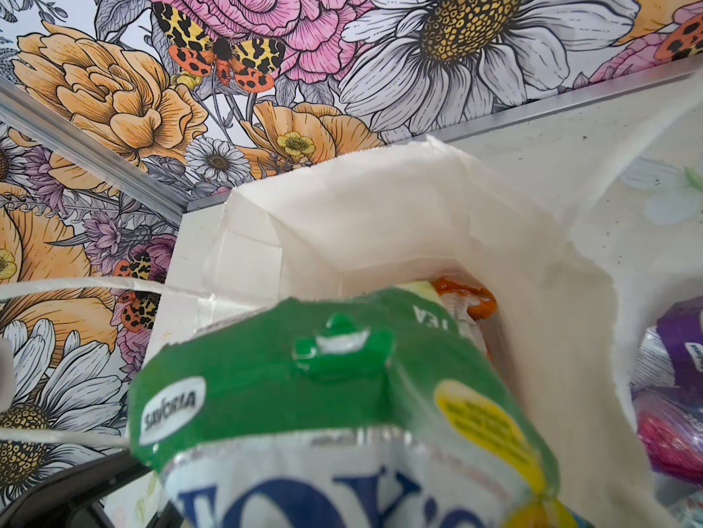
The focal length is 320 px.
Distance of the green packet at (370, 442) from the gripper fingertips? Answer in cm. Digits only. 4.7
